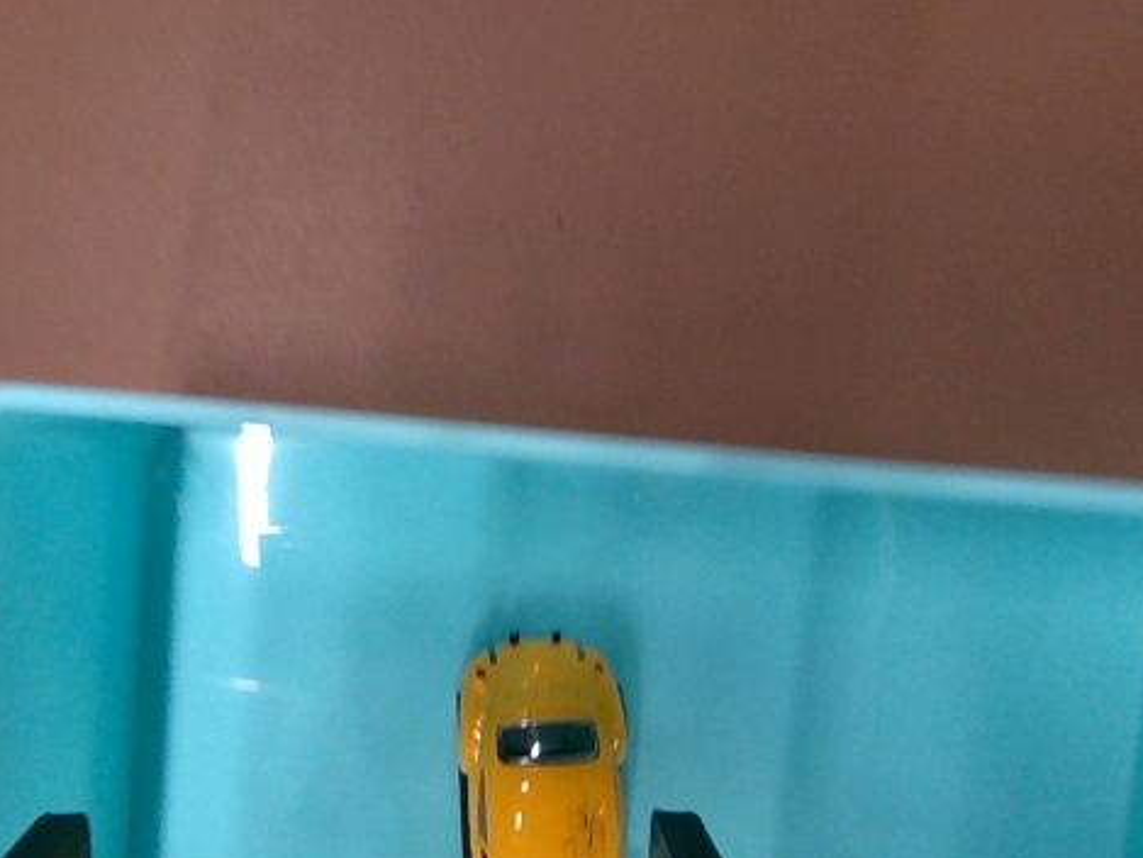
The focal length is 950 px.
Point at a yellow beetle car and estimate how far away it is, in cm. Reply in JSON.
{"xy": [547, 854], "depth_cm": 23.1}
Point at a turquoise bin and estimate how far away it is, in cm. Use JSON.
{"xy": [35, 608], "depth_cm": 21.1}
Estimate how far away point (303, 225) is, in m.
0.26
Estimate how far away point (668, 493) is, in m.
0.27
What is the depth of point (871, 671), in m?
0.28
